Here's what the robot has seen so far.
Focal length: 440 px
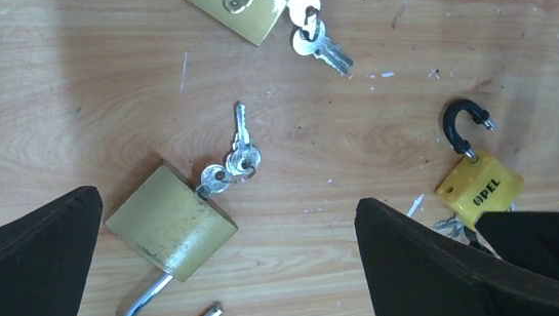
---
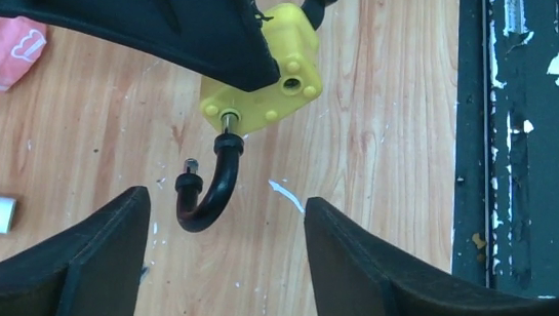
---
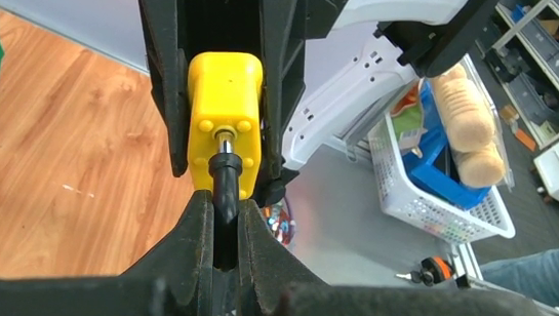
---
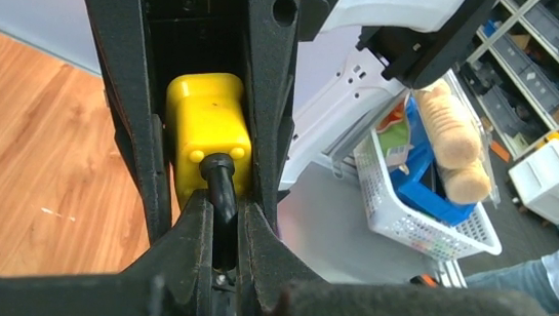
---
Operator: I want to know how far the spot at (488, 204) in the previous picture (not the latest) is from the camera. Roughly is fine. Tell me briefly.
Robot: Depth: 0.92m.
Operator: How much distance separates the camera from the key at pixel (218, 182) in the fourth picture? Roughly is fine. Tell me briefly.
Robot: The camera is 0.13m from the key at pixel (218, 182) in the fourth picture.
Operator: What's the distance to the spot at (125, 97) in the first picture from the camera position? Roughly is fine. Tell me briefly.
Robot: 0.24m.
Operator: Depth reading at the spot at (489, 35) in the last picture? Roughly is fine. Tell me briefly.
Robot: Approximately 4.62m.
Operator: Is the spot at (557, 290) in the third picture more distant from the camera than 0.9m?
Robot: Yes
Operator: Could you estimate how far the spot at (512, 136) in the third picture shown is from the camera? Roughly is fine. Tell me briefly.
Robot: Close to 3.91m.
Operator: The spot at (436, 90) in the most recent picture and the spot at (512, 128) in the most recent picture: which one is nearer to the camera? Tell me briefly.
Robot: Closer: the spot at (436, 90) in the most recent picture
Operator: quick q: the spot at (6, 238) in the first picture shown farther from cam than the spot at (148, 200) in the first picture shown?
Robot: No
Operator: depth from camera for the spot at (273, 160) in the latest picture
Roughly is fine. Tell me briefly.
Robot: Roughly 0.14m.
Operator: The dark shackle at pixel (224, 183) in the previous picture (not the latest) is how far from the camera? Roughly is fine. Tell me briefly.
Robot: About 0.13m from the camera.
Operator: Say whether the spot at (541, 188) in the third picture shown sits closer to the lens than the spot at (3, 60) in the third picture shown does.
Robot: No
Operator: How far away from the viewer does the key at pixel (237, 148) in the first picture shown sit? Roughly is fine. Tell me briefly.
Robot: Maybe 0.27m.
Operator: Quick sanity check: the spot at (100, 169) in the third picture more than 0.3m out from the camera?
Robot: Yes
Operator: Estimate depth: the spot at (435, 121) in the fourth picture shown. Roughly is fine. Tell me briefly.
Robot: Roughly 0.83m.
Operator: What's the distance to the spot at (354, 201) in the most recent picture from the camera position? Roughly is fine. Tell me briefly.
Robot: 0.91m or so.
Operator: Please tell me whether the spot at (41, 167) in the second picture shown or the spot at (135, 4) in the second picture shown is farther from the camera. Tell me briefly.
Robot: It would be the spot at (41, 167) in the second picture shown.
